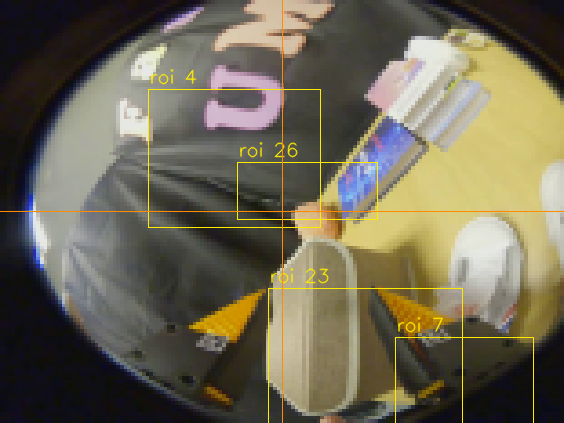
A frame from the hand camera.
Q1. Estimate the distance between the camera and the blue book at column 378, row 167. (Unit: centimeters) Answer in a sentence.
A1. Seen from the camera, the blue book at column 378, row 167 lies at a depth of 35.1 cm.

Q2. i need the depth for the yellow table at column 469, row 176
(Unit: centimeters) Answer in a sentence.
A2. In this image, the depth of the yellow table at column 469, row 176 is roughly 16.3 cm.

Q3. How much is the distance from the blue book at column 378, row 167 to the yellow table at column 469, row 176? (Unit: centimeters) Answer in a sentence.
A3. The distance from the blue book at column 378, row 167 to the yellow table at column 469, row 176 is 20.1 cm.

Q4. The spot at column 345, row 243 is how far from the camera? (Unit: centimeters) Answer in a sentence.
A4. The distance from the camera to the spot at column 345, row 243 is 47.1 cm.

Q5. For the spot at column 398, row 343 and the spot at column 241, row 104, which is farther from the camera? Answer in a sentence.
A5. Ranking the spot at column 398, row 343 and the spot at column 241, row 104 by depth, the farther comes out as the spot at column 241, row 104.

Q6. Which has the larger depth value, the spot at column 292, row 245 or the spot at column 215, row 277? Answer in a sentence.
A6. Of the spot at column 292, row 245 and the spot at column 215, row 277, the one sitting further away is the spot at column 292, row 245.

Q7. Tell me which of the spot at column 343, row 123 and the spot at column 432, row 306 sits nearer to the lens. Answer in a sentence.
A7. From the camera's viewpoint, the closer of the spot at column 343, row 123 and the spot at column 432, row 306 is the spot at column 432, row 306.

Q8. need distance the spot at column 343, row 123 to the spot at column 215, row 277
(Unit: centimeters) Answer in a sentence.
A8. The distance separating the spot at column 343, row 123 and the spot at column 215, row 277 is roughly 82.9 cm.

